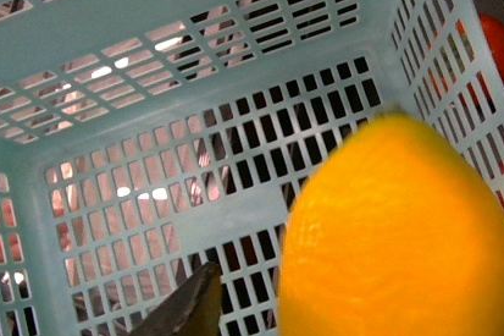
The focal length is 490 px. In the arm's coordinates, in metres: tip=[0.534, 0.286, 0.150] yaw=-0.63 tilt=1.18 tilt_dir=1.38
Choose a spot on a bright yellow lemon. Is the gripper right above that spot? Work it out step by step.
Bright yellow lemon: at (399, 290)
Where the gripper would land: (363, 282)
Error right in the picture ≈ 0.012 m
Error up in the picture ≈ -0.004 m
Picture right, in the arm's axes = (cos(yaw), sin(yaw)) = (cos(-0.63), sin(-0.63)) = (0.808, -0.589)
Picture up, in the arm's axes = (-sin(yaw), cos(yaw)) = (0.589, 0.808)
Move = error right × picture right + error up × picture up = 0.012 × (0.808, -0.589) + (-0.004) × (0.589, 0.808) = (0.007, -0.010) m
New position = tip + move = (0.534, 0.286) + (0.007, -0.010) = (0.541, 0.276) m
Distance to move = √(0.007² + (-0.010)²) = 0.012 m
Lined up (within 0.02 m)? 0.012 < 0.02, so yes
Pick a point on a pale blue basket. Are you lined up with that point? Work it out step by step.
Pale blue basket: at (118, 58)
Where the gripper would land: (363, 282)
Error right in the picture ≈ -0.206 m
Error up in the picture ≈ 0.181 m
Picture right, in the arm's axes = (cos(yaw), sin(yaw)) = (cos(-0.63), sin(-0.63)) = (0.808, -0.589)
Picture up, in the arm's axes = (-sin(yaw), cos(yaw)) = (0.589, 0.808)
Move = error right × picture right + error up × picture up = -0.206 × (0.808, -0.589) + 0.181 × (0.589, 0.808) = (-0.060, 0.268) m
New position = tip + move = (0.534, 0.286) + (-0.060, 0.268) = (0.474, 0.554) m
Distance to move = √((-0.060)² + 0.268²) = 0.275 m
Lined up (within 0.02 m)? 0.275 ≥ 0.02, so no
